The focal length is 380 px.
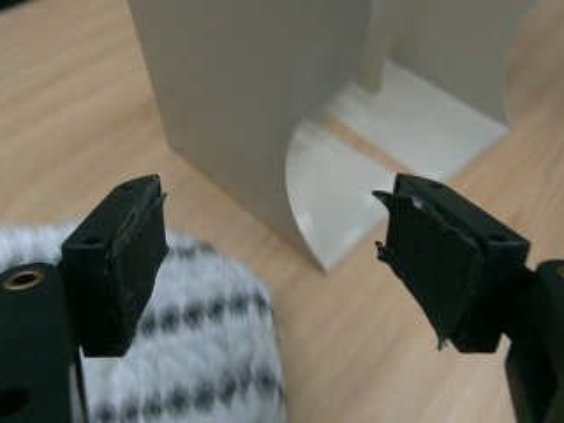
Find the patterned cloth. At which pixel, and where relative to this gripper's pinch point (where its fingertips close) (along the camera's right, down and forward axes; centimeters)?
(205, 335), offset (-3.4, 5.0, 4.7)

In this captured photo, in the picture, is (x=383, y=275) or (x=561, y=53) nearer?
(x=383, y=275)

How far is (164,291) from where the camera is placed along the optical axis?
0.17 metres

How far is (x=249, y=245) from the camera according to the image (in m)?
0.21

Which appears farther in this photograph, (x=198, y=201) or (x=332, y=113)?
(x=332, y=113)

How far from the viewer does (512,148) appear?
26.8 cm

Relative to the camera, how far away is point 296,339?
182mm

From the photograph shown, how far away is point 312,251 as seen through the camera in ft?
0.67

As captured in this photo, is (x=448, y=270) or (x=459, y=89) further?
(x=459, y=89)

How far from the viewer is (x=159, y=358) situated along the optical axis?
15.6cm

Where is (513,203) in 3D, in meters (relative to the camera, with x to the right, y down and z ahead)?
(0.138, -0.005, 0.239)

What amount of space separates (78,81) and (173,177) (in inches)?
5.47

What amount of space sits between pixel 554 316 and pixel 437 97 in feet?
0.88

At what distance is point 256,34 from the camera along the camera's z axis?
0.456 ft

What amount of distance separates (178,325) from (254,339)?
3.3cm

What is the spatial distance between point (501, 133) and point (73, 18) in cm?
39.1

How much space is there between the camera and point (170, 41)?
0.582 ft

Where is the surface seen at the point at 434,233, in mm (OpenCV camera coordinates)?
(35, 5, 90)
